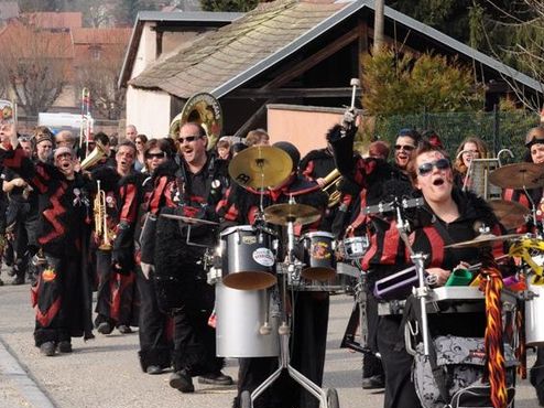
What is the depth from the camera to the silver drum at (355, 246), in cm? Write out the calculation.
Edges: (342, 246), (368, 246)
Real size parallel to the image plane ≈ 14.3 cm
Size in pixels = 368 − 342 = 26 px
Focal length ≈ 1830 px
Depth = focal length × real size ÷ size in pixels = 1830 × 14.3 ÷ 26 = 1006.5 cm
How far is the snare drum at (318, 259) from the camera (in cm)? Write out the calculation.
Edges: (318, 231), (318, 281)
Real size parallel to the image plane ≈ 29.5 cm
Size in pixels = 281 − 231 = 50 px
Depth = focal length × real size ÷ size in pixels = 1830 × 29.5 ÷ 50 = 1079.7 cm
